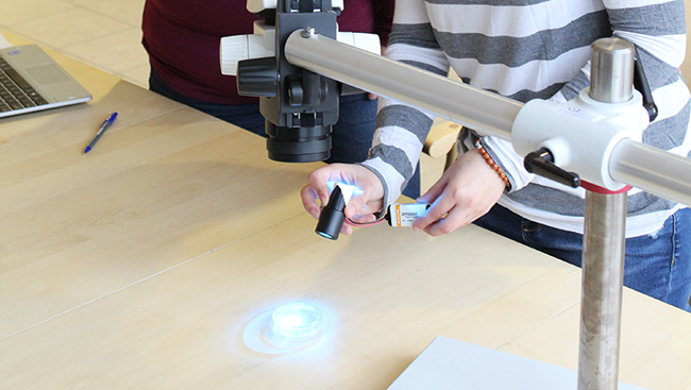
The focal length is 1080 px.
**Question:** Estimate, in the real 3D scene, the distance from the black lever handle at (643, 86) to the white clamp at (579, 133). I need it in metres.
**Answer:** 0.102 m.

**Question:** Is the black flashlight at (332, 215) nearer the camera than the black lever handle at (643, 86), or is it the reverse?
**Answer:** The black lever handle.

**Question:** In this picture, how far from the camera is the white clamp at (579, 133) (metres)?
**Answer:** 0.820 m.

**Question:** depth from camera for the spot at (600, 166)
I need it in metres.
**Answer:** 0.812 m.

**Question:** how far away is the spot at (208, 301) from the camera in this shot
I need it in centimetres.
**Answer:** 127.6 cm.

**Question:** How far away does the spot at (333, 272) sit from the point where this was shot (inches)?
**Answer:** 51.9 in.

